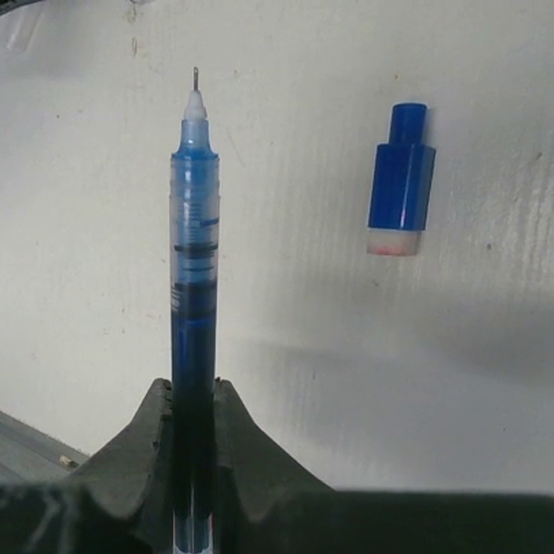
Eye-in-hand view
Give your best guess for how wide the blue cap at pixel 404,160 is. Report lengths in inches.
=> Roughly 0.6 inches
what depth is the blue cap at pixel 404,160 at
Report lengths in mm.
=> Roughly 140 millimeters
